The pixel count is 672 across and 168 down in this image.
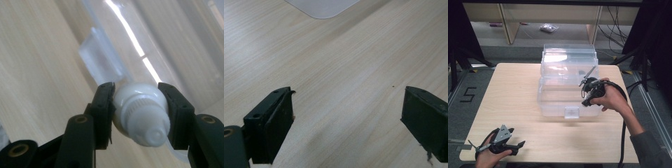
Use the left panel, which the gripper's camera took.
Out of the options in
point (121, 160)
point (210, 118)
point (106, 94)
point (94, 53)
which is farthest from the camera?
point (121, 160)

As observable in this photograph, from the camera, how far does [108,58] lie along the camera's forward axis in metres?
0.17

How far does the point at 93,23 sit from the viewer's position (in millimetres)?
268

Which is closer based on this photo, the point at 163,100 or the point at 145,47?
the point at 163,100

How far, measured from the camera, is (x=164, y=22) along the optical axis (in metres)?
0.27

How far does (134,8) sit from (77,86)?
6.78 inches

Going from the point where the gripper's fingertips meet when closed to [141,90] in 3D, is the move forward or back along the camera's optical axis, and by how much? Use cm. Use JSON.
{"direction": "back", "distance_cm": 3.0}

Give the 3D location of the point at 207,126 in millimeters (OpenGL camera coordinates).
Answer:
(40, -18, -62)

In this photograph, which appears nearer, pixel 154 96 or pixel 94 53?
pixel 154 96

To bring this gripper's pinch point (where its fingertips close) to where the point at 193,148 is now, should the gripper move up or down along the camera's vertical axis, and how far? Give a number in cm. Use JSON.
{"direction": "down", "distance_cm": 2.3}

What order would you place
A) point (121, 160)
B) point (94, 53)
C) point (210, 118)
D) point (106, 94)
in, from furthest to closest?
point (121, 160)
point (94, 53)
point (106, 94)
point (210, 118)

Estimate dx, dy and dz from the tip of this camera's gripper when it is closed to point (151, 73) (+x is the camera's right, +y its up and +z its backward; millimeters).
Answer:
(55, 26, -154)

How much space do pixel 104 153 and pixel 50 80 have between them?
0.15m

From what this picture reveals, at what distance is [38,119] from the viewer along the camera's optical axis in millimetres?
262

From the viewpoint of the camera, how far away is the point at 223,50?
26.8 centimetres

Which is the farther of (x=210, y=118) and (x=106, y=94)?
(x=106, y=94)

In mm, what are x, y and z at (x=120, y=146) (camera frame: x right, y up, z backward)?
(14, -107, -261)

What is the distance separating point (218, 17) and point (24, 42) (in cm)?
35.2

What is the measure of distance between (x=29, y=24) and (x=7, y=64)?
7.9 centimetres

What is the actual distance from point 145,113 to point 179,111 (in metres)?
0.02

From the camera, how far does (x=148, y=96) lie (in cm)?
7.8

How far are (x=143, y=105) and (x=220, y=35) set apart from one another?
289 mm

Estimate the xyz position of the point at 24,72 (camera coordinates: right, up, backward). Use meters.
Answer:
(-0.148, 0.020, -0.265)

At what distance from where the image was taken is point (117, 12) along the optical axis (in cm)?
26.9

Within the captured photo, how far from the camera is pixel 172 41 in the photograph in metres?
0.27

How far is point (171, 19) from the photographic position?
269mm

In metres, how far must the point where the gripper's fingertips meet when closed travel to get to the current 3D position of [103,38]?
0.08
